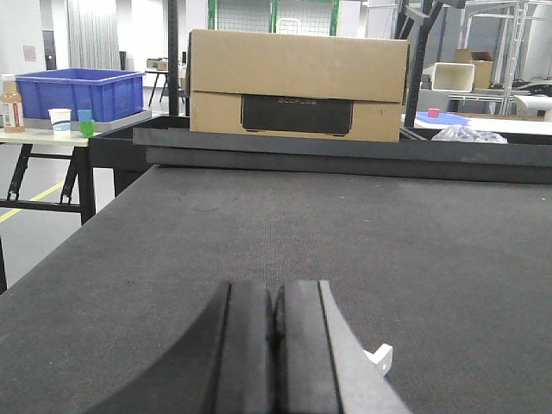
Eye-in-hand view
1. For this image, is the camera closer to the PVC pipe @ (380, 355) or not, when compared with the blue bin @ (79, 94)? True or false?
true
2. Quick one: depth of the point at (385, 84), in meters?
0.924 m
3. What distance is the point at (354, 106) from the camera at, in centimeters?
93.7 cm
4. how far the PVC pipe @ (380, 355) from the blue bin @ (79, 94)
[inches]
57.2 in
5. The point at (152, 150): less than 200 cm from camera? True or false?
true
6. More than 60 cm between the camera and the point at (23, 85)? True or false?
true
